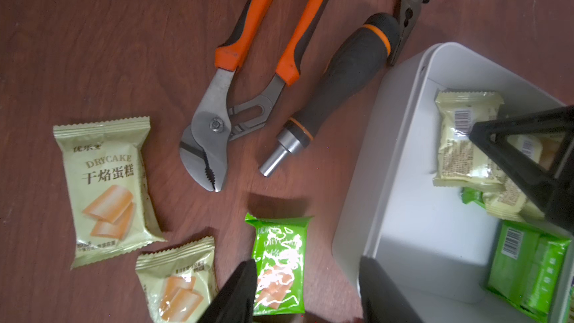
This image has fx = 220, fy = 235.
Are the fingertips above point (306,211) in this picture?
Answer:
No.
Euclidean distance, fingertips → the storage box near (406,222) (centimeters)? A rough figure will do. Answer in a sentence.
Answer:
The straight-line distance between the gripper tips and the storage box near (406,222) is 15 cm.
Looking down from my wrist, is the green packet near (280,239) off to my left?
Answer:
Yes
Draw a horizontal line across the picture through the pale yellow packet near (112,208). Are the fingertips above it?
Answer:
No.
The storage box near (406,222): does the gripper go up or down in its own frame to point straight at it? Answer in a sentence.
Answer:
In the gripper's own frame, pointing straight at the storage box near (406,222) requires the gripper to move down.
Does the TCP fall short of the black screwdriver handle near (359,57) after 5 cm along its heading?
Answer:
Yes
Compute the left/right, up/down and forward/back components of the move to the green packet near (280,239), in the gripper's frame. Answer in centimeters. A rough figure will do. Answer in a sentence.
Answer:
The fingertips will meet the green packet near (280,239) after a gripper-frame move of 2 cm to the left, 5 cm down and 6 cm forward.
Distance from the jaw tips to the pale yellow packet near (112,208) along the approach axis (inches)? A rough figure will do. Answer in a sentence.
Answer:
The gripper's remaining advance to be level with the pale yellow packet near (112,208) is 2 in.
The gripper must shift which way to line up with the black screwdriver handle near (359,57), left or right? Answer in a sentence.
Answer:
With respect to the fingers, the black screwdriver handle near (359,57) is located on the right.
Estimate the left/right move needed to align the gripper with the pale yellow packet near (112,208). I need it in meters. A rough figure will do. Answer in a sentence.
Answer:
The TCP must translate sideways to align with the pale yellow packet near (112,208), by 0.13 m to the left.
